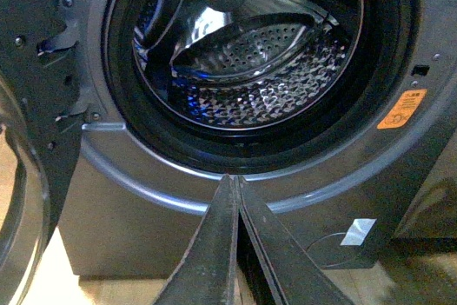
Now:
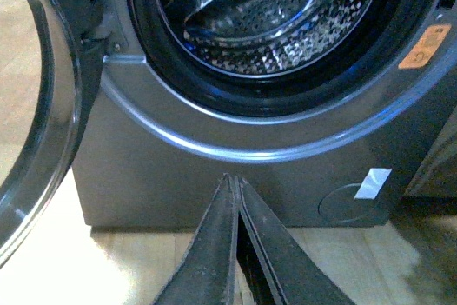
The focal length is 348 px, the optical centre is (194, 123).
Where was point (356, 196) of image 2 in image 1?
[342, 243]
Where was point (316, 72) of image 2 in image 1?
[298, 127]
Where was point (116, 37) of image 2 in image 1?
[95, 108]
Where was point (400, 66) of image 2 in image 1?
[378, 127]
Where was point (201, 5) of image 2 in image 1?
[187, 45]
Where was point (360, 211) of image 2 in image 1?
[347, 257]
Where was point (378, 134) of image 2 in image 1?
[361, 188]
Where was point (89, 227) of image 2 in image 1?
[77, 276]
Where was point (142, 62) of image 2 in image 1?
[122, 128]
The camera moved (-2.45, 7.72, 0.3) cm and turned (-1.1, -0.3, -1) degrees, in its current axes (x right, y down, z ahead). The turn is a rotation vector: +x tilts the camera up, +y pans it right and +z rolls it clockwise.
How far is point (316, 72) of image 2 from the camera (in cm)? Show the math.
Match in image 1: (298, 127)
Lens distortion: small
With the camera's turn undone = (298, 127) rotated by (1.1, 0.3, 1) degrees = (300, 122)
Disparity in y = 122 - 72 = 50 px
Pixels from centre = 122 - 123 = -1 px
Depth = (focal length * move down - pixels from centre * move ahead) / disparity = (348 * 7.72 - (-1) * 0.3) / 50 = (2686.56 - (-0.3)) / 50 = 2686.86 / 50 = 53.7 cm
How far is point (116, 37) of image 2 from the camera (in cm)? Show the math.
Match in image 1: (95, 108)
Lens distortion: small
With the camera's turn undone = (95, 108) rotated by (1.1, 0.3, 1) degrees = (97, 100)
Disparity in y = 100 - 37 = 63 px
Pixels from centre = 100 - 123 = -23 px
Depth = (focal length * move down - pixels from centre * move ahead) / disparity = (348 * 7.72 - (-23) * 0.3) / 63 = (2686.56 - (-6.9)) / 63 = 2693.46 / 63 = 42.8 cm
